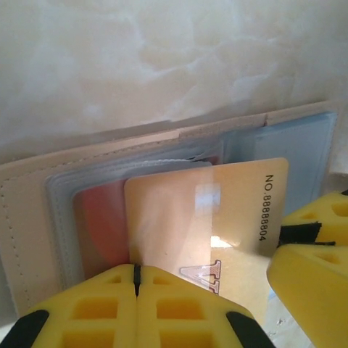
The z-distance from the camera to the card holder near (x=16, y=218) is eight centimetres.
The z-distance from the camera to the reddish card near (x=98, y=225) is nine centimetres.
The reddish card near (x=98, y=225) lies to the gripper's left.
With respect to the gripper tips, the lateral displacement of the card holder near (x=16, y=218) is three centimetres to the left.
